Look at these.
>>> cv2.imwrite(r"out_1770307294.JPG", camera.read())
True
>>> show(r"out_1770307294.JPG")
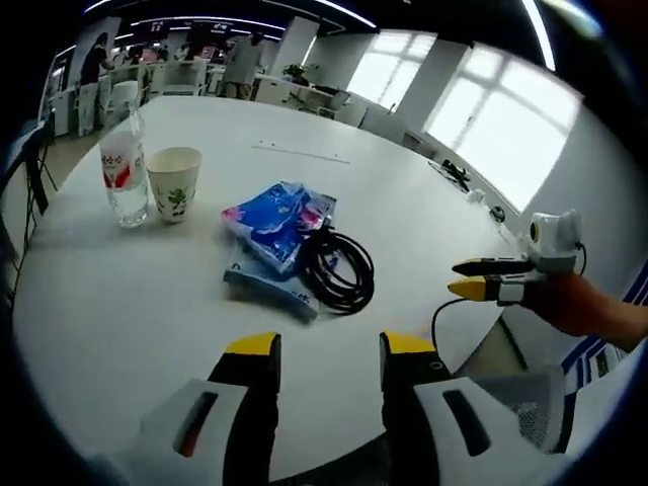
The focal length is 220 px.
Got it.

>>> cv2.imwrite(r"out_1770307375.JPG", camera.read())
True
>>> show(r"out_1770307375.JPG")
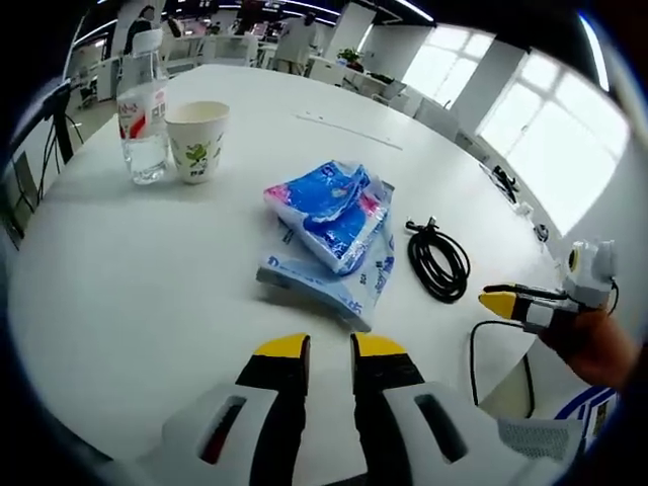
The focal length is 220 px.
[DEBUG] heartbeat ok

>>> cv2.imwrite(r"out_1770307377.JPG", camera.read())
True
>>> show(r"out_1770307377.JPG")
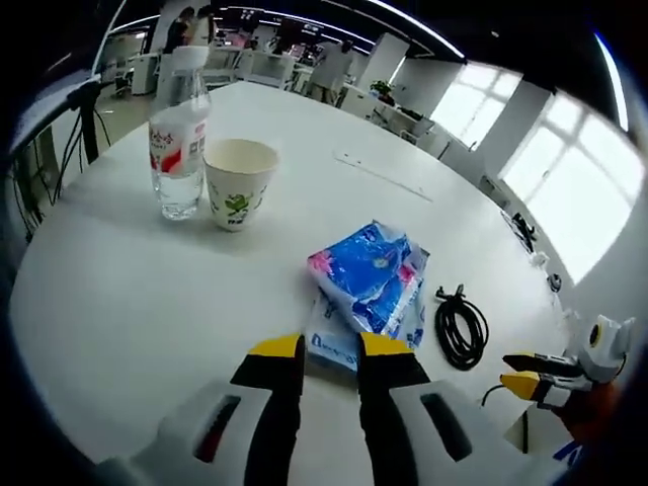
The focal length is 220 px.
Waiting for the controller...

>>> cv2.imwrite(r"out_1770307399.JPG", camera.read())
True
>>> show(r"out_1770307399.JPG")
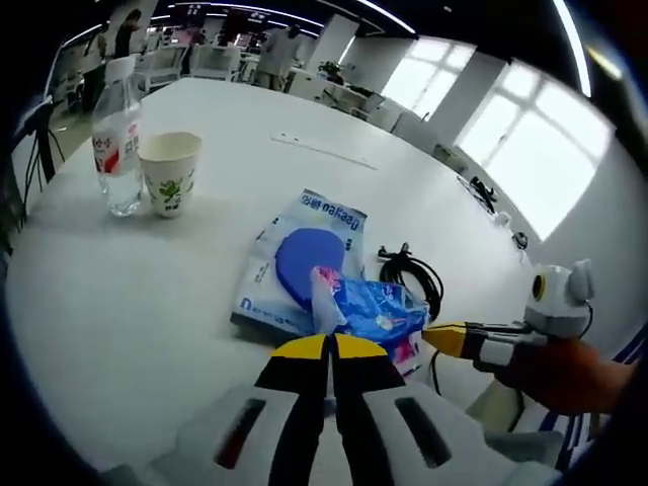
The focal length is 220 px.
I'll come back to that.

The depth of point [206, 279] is 18.0 cm.
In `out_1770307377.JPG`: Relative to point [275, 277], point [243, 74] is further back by 155.0 cm.
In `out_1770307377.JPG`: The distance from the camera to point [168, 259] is 16.6 cm.
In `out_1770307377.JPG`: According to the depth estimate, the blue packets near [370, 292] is 19.3 cm from the camera.
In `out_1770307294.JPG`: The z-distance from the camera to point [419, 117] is 258.9 cm.
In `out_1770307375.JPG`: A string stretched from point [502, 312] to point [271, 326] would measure 24.4 cm.
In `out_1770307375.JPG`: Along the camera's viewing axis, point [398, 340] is 18.7 cm out.
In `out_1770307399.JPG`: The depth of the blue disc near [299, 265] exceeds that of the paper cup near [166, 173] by 7.6 cm.
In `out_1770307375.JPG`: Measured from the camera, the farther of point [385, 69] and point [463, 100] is point [385, 69].
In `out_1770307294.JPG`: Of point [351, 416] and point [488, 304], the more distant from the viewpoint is point [488, 304].
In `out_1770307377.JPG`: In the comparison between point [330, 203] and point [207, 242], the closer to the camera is point [207, 242].
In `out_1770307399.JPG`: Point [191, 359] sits 12.8 cm from the camera.
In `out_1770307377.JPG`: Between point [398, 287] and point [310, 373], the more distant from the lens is point [398, 287].
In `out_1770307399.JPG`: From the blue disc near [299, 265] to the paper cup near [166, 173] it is 16.8 cm.
